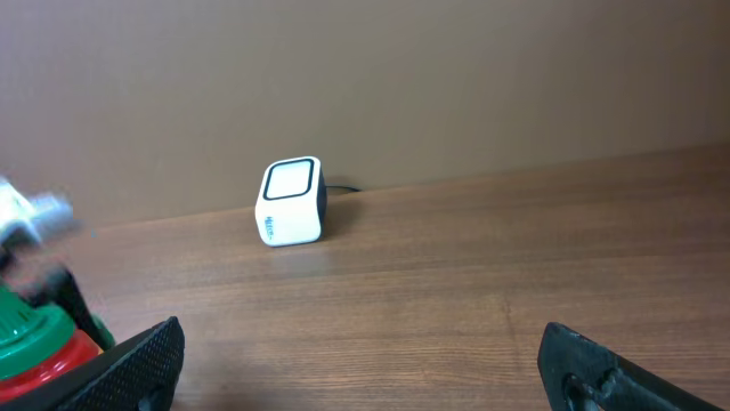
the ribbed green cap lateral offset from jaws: 20.8 cm to the left
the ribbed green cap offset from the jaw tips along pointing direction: 10.6 cm
